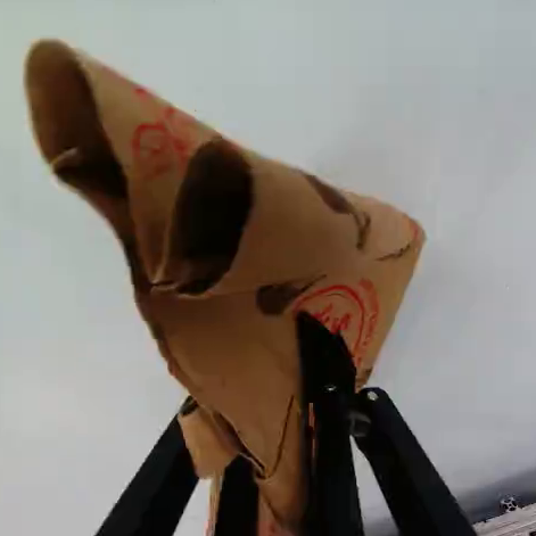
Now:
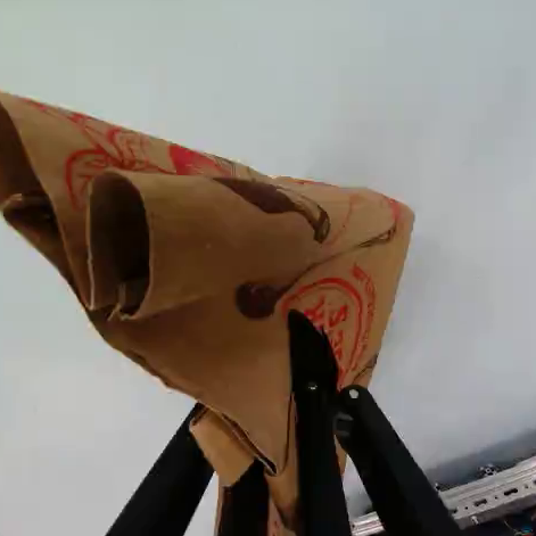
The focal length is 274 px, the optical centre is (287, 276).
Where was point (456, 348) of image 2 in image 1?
[477, 365]
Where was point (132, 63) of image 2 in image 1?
[97, 29]
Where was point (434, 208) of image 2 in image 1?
[455, 202]
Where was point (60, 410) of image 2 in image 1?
[32, 426]
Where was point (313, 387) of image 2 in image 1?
on the gripper
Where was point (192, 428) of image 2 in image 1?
on the gripper
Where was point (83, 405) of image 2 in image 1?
[56, 422]
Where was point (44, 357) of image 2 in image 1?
[12, 369]
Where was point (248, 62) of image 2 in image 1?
[233, 24]
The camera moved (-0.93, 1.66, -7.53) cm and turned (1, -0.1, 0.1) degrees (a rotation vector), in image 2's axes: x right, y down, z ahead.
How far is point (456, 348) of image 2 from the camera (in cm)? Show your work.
Same point in image 1: (477, 365)
Lens distortion: small
With the camera's turn undone = (477, 365) rotated by (-1, 0.1, -0.1) degrees = (479, 370)
Shift in x = 479 - 456 = 23 px
Pixels from centre = 479 - 287 = 192 px
Depth = (focal length * move right - pixels from centre * move ahead) / shift = (274 * (-0.93) - 192 * (-7.53)) / 23 = (-254.82 - (-1445.76)) / 23 = 1190.94 / 23 = 51.8 cm
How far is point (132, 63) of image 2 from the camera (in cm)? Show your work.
Same point in image 1: (97, 29)
Lens distortion: too large to triangulate
Depth by eye ≈ 48.7 cm
